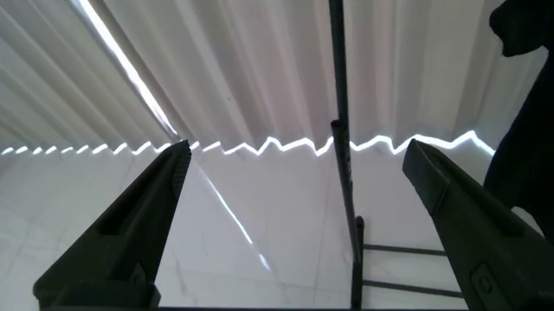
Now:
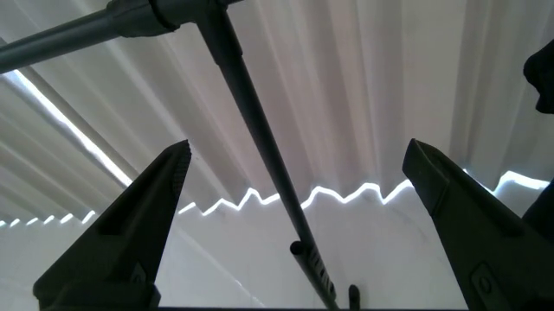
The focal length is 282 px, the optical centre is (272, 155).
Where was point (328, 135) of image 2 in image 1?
[351, 84]
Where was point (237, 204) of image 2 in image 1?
[257, 149]
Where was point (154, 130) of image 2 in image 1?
[194, 65]
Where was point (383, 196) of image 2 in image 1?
[394, 147]
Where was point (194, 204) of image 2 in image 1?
[219, 143]
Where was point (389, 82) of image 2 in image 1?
[414, 33]
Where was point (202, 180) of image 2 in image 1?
[230, 122]
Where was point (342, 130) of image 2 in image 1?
[365, 79]
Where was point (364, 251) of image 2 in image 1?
[371, 194]
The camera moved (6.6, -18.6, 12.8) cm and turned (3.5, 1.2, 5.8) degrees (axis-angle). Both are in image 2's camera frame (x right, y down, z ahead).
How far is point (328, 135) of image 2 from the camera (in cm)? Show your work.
Match in image 1: (351, 84)
Lens distortion: small
Without the rotation = (351, 84) rotated by (-3.5, -1.2, -5.8) degrees = (337, 95)
Shift in y = 95 − 135 = -40 px
Pixels from centre = 95 − 155 = -60 px
Depth = (focal length × move down − pixels from centre × move ahead) / shift = (282 × (-18.6) − (-60) × 12.8) / (-40) = (-5245.2 − (-768)) / (-40) = -4477.2 / (-40) = 111.9 cm
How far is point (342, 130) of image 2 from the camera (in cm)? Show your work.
Match in image 1: (365, 79)
Lens distortion: small
Without the rotation = (365, 79) rotated by (-3.5, -1.2, -5.8) degrees = (350, 89)
Shift in y = 89 − 130 = -41 px
Pixels from centre = 89 − 155 = -66 px
Depth = (focal length × move down − pixels from centre × move ahead) / shift = (282 × (-18.6) − (-66) × 12.8) / (-41) = (-5245.2 − (-844.8)) / (-41) = -4400.4 / (-41) = 107.3 cm
